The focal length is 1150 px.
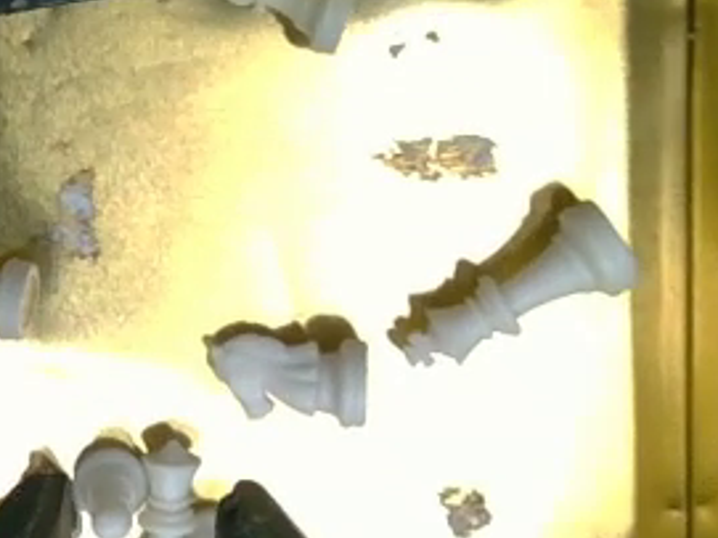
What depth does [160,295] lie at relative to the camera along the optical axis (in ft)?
0.745

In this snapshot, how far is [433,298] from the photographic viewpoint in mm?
239

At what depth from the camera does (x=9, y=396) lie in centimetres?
22.5

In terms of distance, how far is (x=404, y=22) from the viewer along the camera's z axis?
0.224 meters

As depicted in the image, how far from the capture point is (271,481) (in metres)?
0.242

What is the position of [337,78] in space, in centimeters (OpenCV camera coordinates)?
(-0.5, -3.6, 22.4)

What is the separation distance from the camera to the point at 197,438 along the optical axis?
0.236 metres

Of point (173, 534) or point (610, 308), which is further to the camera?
point (610, 308)

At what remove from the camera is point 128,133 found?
0.218m

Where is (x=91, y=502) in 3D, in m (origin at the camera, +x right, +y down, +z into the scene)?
(-0.055, 0.048, 0.227)

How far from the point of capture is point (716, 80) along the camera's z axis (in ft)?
0.758

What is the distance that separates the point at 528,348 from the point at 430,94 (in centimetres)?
5.7

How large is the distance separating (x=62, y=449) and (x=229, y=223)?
0.191 ft

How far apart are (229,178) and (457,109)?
46mm

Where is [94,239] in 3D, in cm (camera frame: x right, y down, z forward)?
(-5.2, -0.6, 22.1)

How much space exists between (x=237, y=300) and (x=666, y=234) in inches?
3.47

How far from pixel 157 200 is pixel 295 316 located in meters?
0.037

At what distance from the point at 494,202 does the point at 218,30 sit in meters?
0.065

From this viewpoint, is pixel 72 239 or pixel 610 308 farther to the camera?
pixel 610 308

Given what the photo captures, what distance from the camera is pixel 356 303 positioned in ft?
0.775
